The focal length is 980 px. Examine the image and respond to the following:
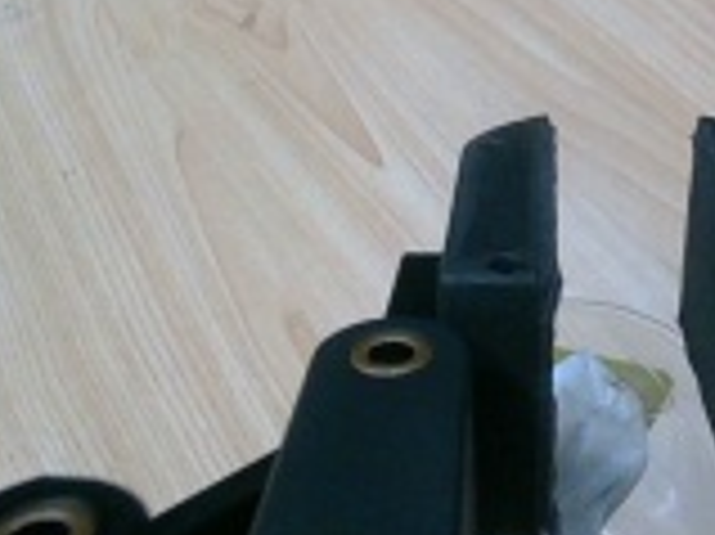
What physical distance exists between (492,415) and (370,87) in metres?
0.296

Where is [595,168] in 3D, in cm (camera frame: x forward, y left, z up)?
(33.0, -8.3, 3.4)

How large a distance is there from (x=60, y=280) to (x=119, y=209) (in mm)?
31

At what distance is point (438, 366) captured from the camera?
0.070 m

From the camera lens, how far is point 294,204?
1.110 ft

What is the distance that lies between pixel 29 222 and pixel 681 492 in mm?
227

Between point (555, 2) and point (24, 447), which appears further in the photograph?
point (555, 2)

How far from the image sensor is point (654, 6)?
37.0 centimetres

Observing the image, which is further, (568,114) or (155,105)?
(155,105)

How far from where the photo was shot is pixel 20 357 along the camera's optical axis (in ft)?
1.048

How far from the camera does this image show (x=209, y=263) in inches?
12.94

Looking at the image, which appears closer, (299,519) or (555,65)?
(299,519)

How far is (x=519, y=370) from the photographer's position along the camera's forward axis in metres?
0.077

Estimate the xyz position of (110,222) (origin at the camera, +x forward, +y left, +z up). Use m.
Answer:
(0.343, 0.080, 0.016)

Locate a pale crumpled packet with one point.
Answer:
(586, 492)

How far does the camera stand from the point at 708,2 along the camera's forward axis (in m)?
0.369

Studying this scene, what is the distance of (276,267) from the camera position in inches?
12.78

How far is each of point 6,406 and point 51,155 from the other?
0.096 m
